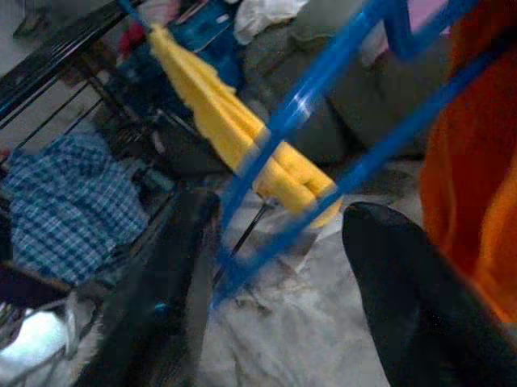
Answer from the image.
- Can the hand, opened 36 centimetres, get around the plaid shirt at <76, 209>? True or false?
- True.
- Calculate the distance from the plaid shirt at <76, 209> to the yellow garment at <214, 105>.
- 30.3 centimetres.
- the depth at the plaid shirt at <76, 209>?
- 49.8 centimetres.
